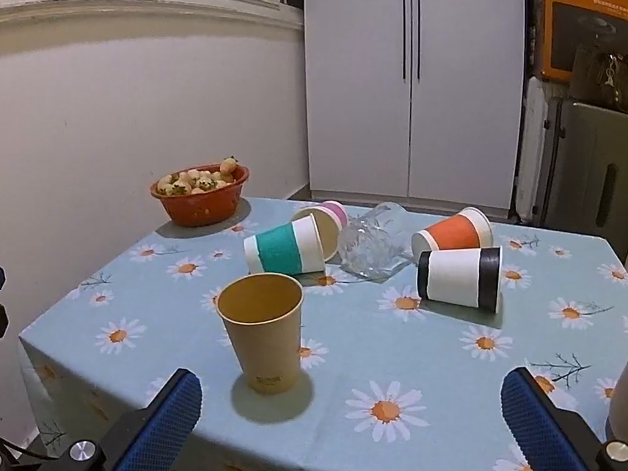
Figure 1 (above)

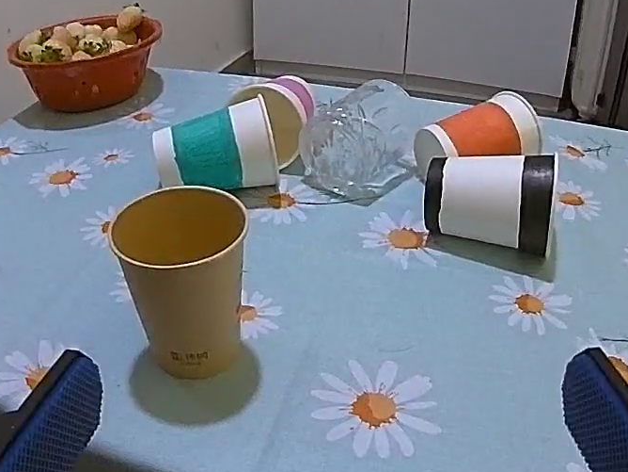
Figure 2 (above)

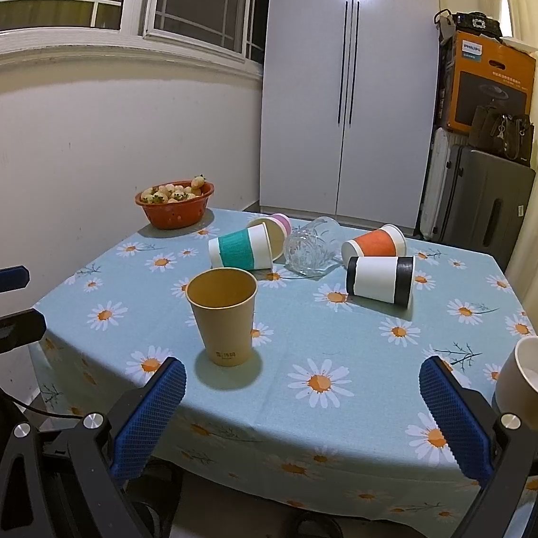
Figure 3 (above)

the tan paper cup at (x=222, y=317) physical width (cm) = 5.7
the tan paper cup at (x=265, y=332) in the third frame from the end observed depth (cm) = 26.4
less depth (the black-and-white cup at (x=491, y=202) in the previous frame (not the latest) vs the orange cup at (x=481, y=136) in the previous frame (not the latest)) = black-and-white cup
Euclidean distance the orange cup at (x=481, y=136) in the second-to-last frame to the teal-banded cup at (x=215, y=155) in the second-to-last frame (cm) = 20.8
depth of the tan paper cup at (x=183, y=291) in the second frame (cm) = 25.7
